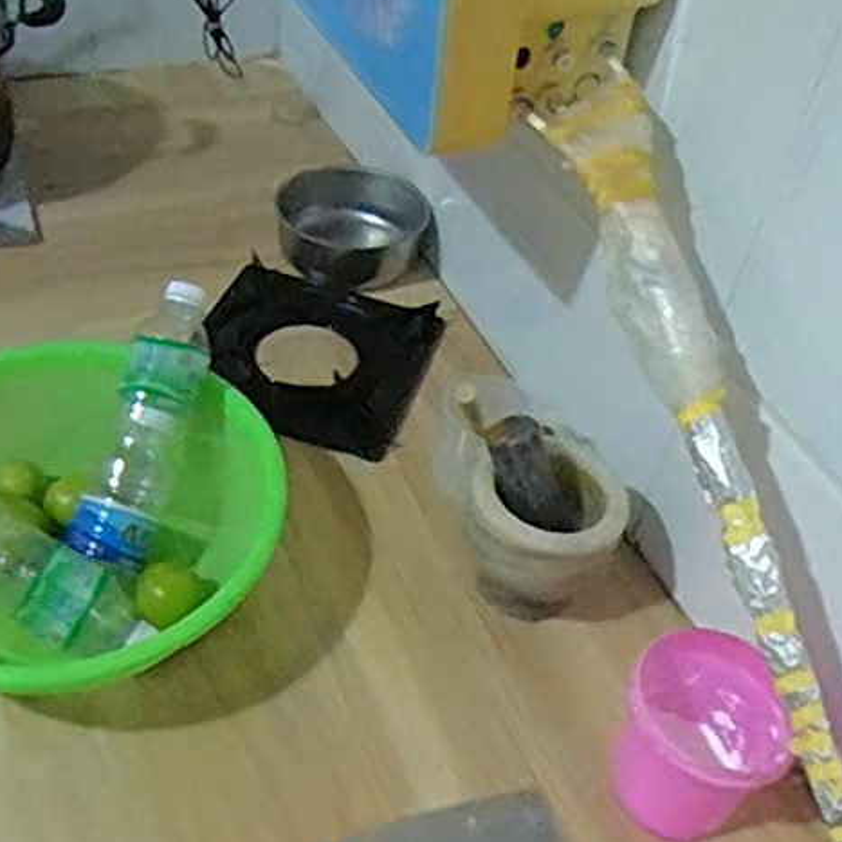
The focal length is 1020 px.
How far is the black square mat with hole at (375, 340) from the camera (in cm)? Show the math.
Edge pixels: (204, 325), (422, 385)
Actual size ≈ 20.6 cm
Apparent size = √((422 − 204)² + (385 − 325)²) = 226 px
Distance = focal length × actual size ÷ apparent size = 1020 × 20.6 ÷ 226 = 93.0 cm
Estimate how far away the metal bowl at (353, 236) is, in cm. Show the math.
Edge pixels: (277, 227), (433, 227)
Actual size ≈ 16.3 cm
Apparent size = 433 − 277 = 156 px
Distance = focal length × actual size ÷ apparent size = 1020 × 16.3 ÷ 156 = 106.6 cm
